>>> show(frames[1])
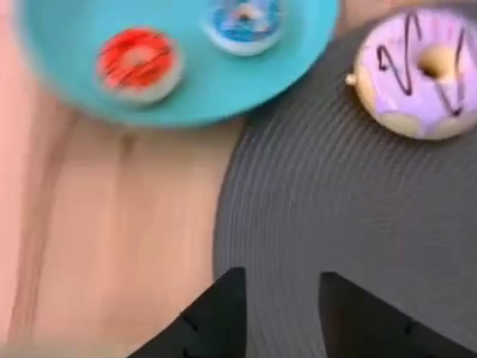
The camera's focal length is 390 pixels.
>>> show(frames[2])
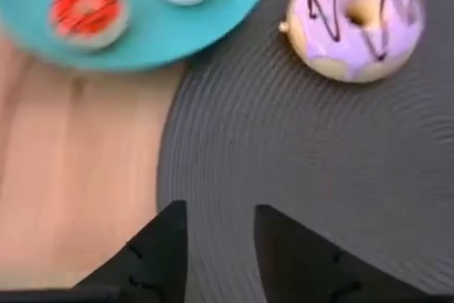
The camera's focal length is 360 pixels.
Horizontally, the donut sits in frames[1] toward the right.
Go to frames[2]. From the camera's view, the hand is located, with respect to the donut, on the left.
